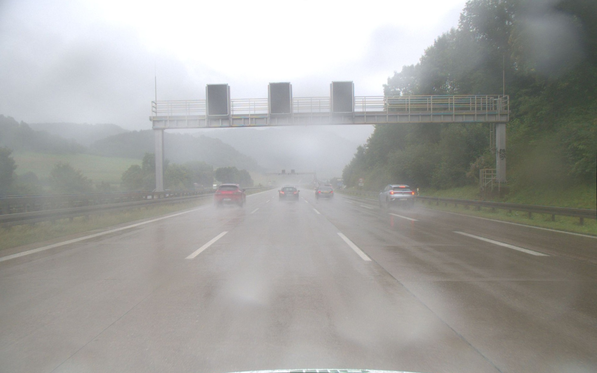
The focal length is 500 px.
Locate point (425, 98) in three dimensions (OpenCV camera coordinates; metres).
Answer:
(8.42, -5.65, 34.75)

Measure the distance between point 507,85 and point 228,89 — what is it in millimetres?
29456

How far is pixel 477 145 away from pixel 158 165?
26030 mm

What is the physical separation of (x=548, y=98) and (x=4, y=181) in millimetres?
54671

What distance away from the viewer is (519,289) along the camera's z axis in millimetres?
7685

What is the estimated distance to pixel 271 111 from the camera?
33356mm

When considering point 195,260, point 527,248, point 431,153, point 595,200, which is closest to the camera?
point 195,260

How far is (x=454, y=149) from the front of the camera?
156 ft

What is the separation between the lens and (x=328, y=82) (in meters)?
33.4

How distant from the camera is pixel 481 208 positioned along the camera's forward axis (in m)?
28.5

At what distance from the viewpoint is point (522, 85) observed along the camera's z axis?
49.0 meters

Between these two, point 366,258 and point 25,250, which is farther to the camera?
point 25,250

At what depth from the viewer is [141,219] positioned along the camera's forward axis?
22.7 m

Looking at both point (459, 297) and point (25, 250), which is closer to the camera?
point (459, 297)

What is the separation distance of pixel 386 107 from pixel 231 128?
1045 centimetres

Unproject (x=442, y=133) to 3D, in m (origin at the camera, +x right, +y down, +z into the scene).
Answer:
(12.87, -4.36, 46.29)

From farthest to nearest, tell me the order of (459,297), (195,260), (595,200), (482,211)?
1. (482,211)
2. (595,200)
3. (195,260)
4. (459,297)

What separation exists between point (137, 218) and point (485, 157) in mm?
27698

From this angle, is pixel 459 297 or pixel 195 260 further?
pixel 195 260

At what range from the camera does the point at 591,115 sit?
3004cm

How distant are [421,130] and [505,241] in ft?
197

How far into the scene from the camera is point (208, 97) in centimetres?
3310

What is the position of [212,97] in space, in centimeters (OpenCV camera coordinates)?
(-605, -543, 3329)
